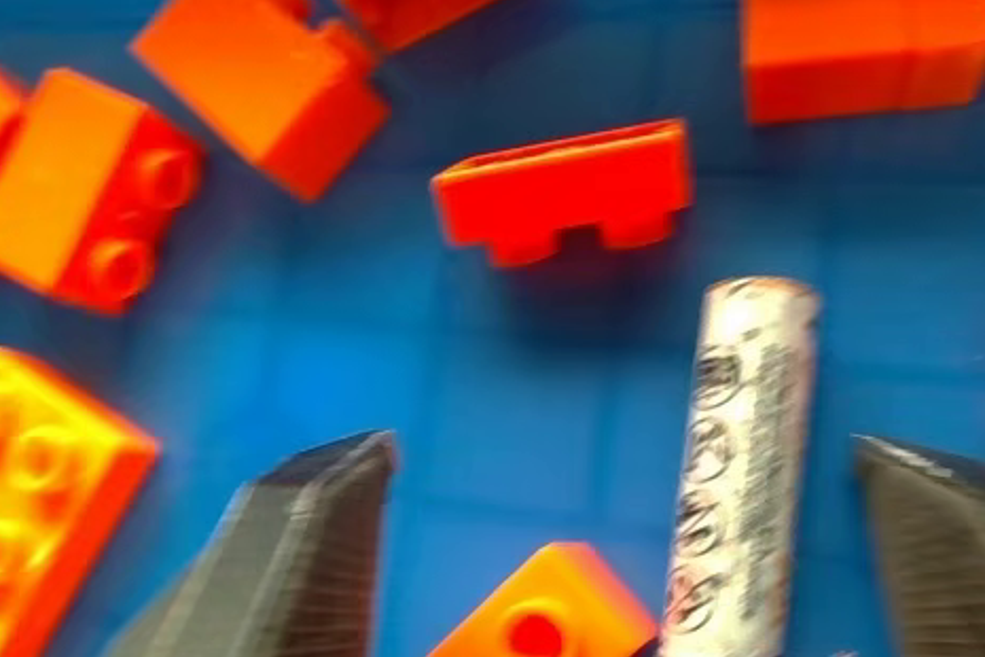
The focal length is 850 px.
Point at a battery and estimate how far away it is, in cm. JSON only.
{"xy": [723, 626], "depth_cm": 9.5}
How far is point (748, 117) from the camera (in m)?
0.12
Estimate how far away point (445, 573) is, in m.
0.12
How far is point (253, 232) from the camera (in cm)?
13.3
